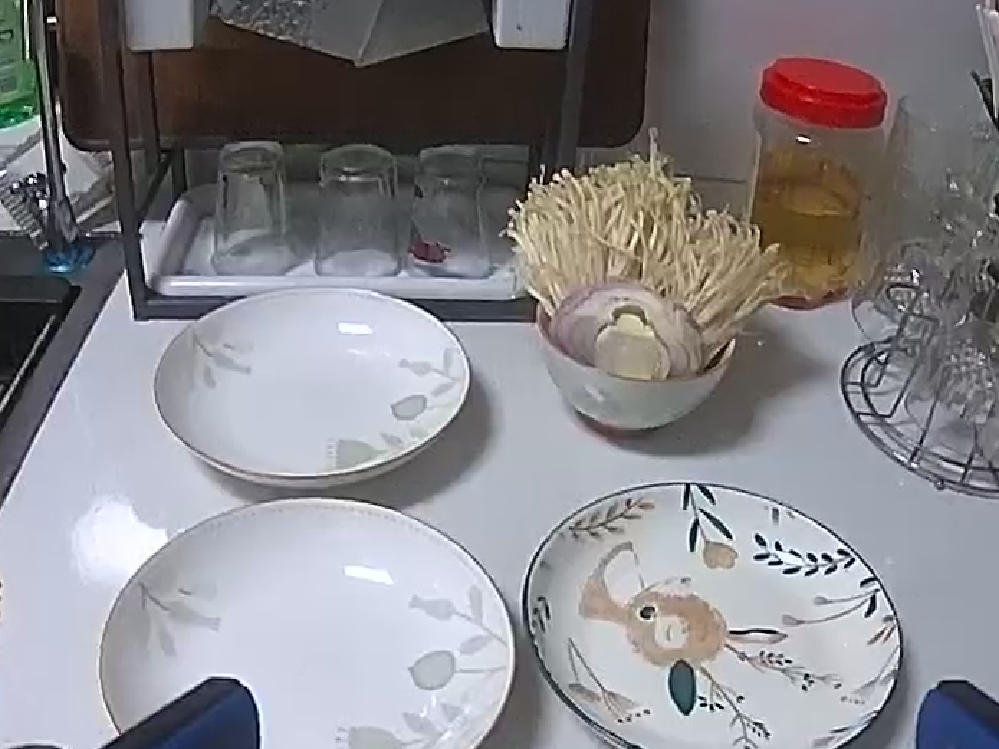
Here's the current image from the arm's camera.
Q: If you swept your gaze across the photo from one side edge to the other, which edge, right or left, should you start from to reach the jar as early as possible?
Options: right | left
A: right
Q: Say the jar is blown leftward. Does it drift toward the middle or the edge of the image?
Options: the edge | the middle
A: the middle
